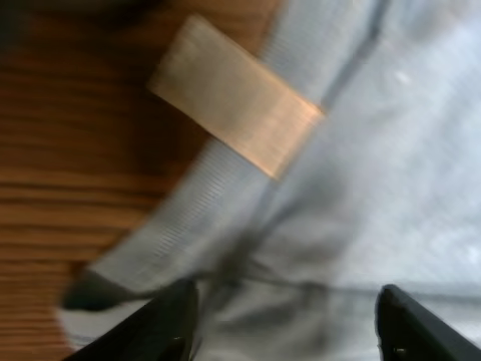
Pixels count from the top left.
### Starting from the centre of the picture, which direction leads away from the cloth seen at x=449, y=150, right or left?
left

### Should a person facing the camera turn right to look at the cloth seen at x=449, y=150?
no

